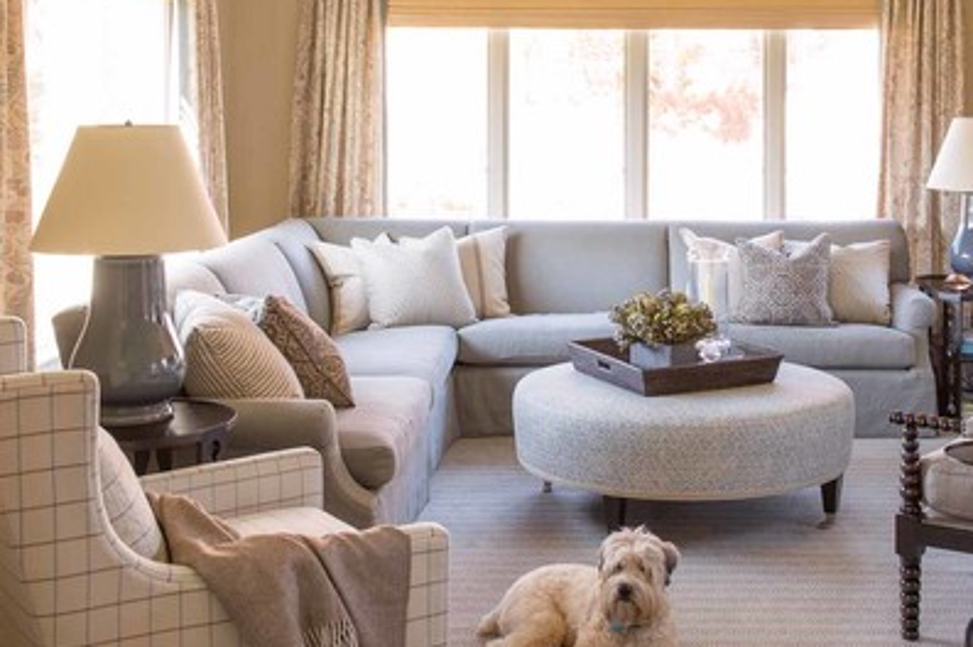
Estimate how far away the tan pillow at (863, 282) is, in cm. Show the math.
Edge pixels: (860, 242), (860, 324)
Physical span ≈ 36.3 cm
Apparent span = 324 − 242 = 82 px
Focal length ≈ 1490 px
Depth = focal length × physical span ÷ apparent span = 1490 × 36.3 ÷ 82 = 659.6 cm
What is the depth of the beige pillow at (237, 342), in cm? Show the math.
Edge pixels: (185, 385), (301, 385)
Physical span ≈ 32.2 cm
Apparent span = 301 − 185 = 116 px
Depth = focal length × physical span ÷ apparent span = 1490 × 32.2 ÷ 116 = 413.6 cm
